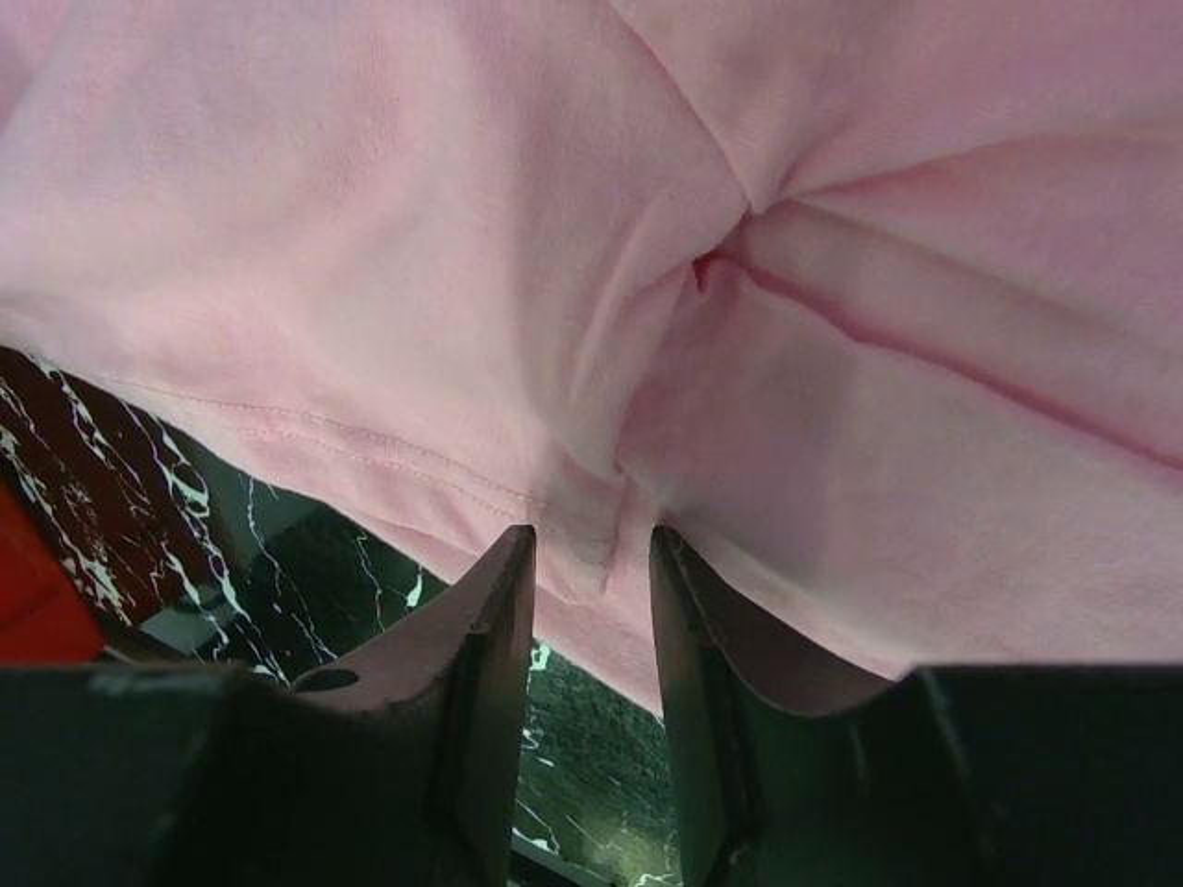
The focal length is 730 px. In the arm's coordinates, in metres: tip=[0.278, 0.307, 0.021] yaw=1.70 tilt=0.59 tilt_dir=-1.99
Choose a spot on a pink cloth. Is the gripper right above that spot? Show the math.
Pink cloth: pixel (376, 241)
Going straight down, the gripper lands at: (597, 537)
Error right in the picture ≈ -0.041 m
Error up in the picture ≈ 0.059 m
Picture right, in the arm's axes = (cos(yaw), sin(yaw)) = (cos(1.70), sin(1.70)) = (-0.129, 0.992)
Picture up, in the arm's axes = (-sin(yaw), cos(yaw)) = (-0.992, -0.129)
Move = error right × picture right + error up × picture up = -0.041 × (-0.129, 0.992) + 0.059 × (-0.992, -0.129) = (-0.053, -0.048) m
Goal = tip + move = (0.278, 0.307) + (-0.053, -0.048) = (0.225, 0.259) m
Length of the move = √((-0.053)² + (-0.048)²) = 0.072 m
Lined up (within 0.02 m)? 0.072 ≥ 0.02, so no
